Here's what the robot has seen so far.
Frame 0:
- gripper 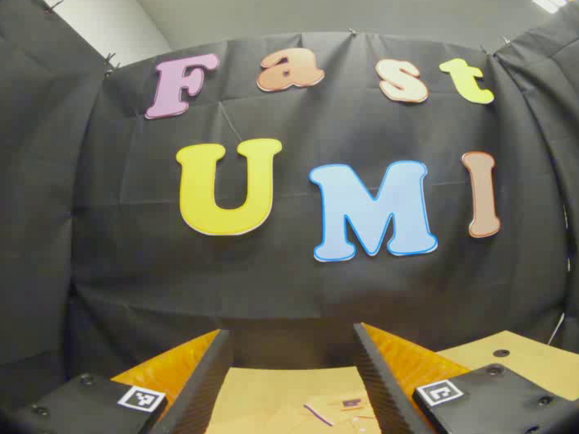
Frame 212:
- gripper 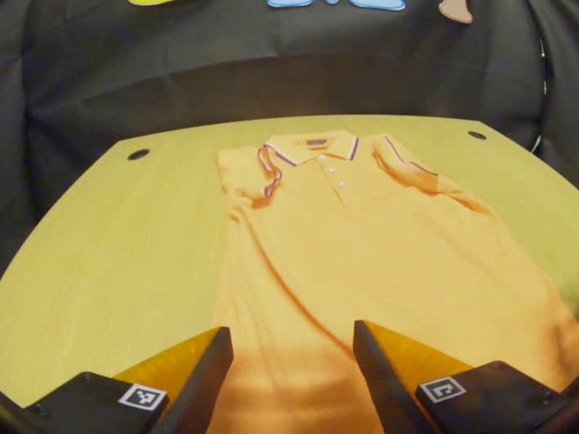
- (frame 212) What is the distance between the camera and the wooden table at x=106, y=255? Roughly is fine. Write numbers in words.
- Twenty-eight centimetres
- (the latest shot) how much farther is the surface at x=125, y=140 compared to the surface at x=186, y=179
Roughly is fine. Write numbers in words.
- Twenty-four centimetres
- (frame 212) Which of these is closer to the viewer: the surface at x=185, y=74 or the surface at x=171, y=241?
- The surface at x=171, y=241
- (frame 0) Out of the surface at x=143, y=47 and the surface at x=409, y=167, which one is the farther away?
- The surface at x=143, y=47
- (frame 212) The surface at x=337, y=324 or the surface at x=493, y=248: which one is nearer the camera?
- The surface at x=337, y=324
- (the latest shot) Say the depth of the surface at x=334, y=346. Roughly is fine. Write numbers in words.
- Nineteen centimetres
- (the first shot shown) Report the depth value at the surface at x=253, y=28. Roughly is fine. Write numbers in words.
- One hundred sixty-nine centimetres
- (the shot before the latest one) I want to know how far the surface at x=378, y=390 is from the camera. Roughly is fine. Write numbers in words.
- Nine centimetres
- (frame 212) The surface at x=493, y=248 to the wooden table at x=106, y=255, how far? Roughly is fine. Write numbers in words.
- Forty-nine centimetres
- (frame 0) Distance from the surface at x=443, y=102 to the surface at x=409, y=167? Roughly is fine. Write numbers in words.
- Thirty-two centimetres
